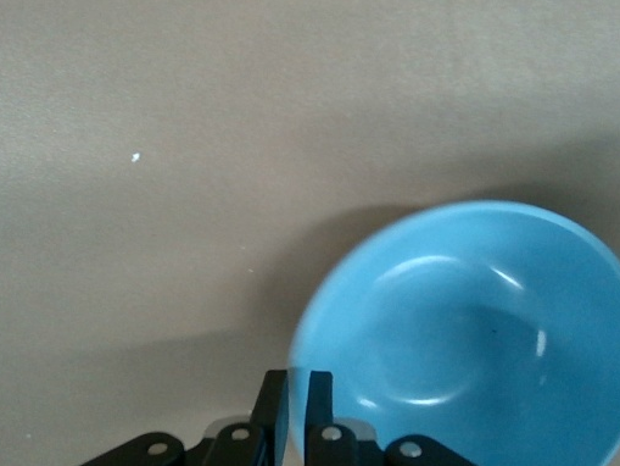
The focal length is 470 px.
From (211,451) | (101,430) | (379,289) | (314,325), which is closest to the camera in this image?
(211,451)

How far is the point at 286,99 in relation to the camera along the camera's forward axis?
0.183 m

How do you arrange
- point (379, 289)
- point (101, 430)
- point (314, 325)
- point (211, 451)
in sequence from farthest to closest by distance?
point (101, 430)
point (379, 289)
point (314, 325)
point (211, 451)

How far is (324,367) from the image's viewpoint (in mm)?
179

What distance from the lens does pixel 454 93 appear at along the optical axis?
0.187m

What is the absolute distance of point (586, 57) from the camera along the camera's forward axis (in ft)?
0.613

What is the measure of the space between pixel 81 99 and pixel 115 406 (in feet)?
0.419

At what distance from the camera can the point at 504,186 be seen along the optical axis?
19.6 cm

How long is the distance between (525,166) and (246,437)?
15.3cm

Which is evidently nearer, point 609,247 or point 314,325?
point 314,325

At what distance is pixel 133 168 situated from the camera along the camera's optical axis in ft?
0.607

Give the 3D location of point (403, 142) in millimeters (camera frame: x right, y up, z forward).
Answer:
(38, 37, 190)

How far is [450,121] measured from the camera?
189mm

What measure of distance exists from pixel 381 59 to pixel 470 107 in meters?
0.041

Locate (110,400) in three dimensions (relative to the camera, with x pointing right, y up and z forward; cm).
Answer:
(-8.6, -7.2, 20.5)

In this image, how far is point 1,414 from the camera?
202 mm

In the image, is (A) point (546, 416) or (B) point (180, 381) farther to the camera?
(B) point (180, 381)

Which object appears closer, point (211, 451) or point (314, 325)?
point (211, 451)

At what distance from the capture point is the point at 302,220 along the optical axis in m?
0.194

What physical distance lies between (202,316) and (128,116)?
8.5cm

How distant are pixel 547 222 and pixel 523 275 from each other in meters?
0.031

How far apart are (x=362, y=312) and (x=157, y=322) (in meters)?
0.085

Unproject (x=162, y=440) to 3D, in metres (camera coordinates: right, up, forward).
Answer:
(-0.035, -0.050, 0.113)
